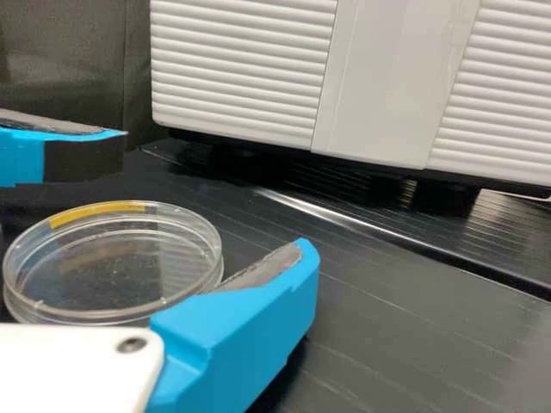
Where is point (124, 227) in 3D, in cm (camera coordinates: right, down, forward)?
(-8.6, 1.2, 21.9)

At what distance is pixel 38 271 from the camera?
0.186 metres

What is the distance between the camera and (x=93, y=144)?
0.223 metres

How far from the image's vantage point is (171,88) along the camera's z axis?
0.925 ft

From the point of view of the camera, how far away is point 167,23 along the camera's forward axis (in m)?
0.261

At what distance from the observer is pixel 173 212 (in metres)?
0.227

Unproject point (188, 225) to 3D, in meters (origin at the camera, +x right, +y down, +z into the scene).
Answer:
(-0.049, 0.011, 0.221)

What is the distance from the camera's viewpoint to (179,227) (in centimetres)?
22.1

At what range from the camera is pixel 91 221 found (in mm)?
216

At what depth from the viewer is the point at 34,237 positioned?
0.628ft

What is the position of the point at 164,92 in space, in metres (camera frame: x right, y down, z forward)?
(-0.081, -0.087, 0.284)

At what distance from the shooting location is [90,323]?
0.149 m
